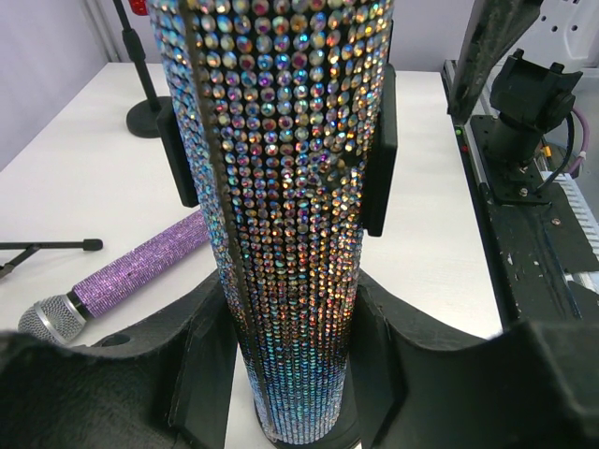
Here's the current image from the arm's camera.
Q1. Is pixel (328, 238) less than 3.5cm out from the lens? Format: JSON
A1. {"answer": false}

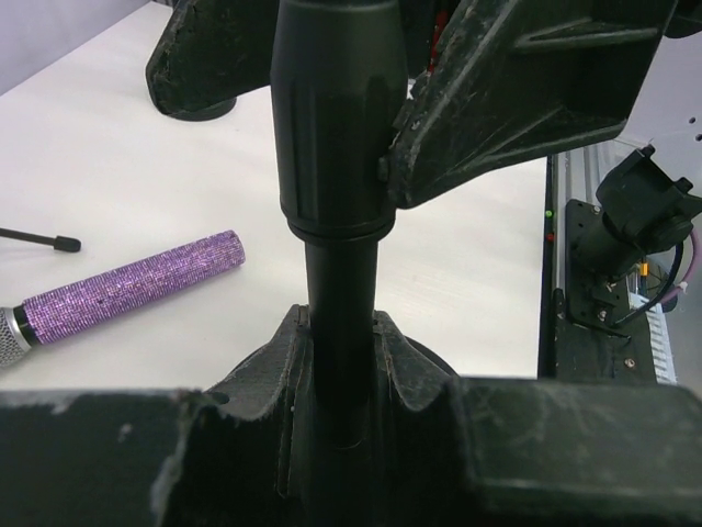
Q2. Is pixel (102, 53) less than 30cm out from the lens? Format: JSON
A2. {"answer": false}

